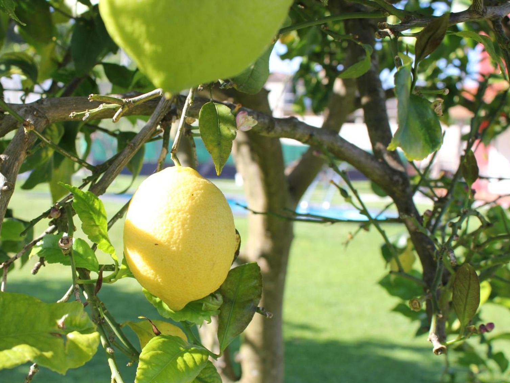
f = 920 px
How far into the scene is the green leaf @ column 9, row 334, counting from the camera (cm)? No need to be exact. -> approximately 50cm
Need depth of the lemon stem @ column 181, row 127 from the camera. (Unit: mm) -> approximately 606mm
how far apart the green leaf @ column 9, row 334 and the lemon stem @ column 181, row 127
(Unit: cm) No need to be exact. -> approximately 19cm
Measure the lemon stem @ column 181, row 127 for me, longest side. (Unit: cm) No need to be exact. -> approximately 5cm
